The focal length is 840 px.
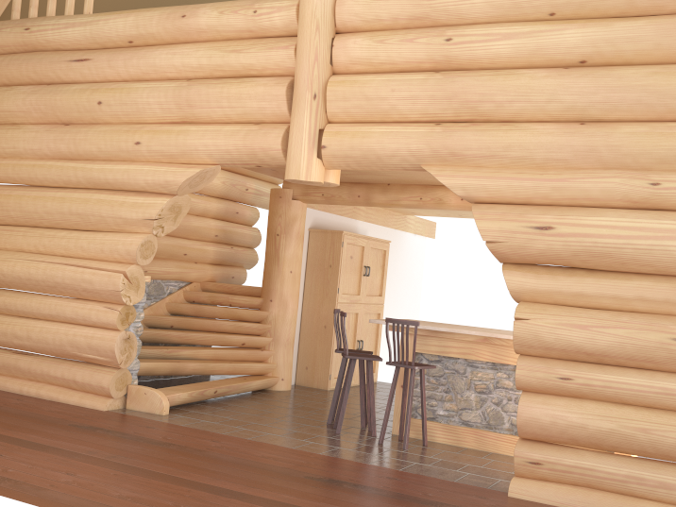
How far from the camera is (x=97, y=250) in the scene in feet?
30.9

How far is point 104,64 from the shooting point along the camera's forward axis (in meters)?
9.51

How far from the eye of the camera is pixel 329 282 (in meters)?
12.6

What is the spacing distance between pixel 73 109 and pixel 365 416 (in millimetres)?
4949

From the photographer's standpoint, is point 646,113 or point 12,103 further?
point 12,103

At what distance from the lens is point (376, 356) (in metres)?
9.33

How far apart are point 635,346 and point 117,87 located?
6097 mm

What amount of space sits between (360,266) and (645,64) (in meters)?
6.86

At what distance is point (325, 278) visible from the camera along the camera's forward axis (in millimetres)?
12688

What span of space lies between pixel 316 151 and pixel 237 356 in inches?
172

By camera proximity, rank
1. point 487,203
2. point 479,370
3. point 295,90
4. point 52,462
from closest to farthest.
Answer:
point 52,462 → point 487,203 → point 295,90 → point 479,370

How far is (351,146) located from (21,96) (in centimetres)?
450

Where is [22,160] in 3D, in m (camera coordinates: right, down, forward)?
(-3.81, -1.11, 10.02)

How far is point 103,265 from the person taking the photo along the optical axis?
931cm

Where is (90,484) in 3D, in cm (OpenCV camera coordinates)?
(-182, 170, 606)

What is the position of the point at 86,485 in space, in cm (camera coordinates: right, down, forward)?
(-184, 169, 603)

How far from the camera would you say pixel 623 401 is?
22.3ft

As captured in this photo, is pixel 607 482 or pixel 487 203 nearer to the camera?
pixel 607 482

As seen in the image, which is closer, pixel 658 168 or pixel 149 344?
pixel 658 168

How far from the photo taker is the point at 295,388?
40.6ft

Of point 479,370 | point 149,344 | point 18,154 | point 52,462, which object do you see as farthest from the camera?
point 149,344

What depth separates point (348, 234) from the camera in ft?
42.0

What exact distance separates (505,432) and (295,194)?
15.9ft
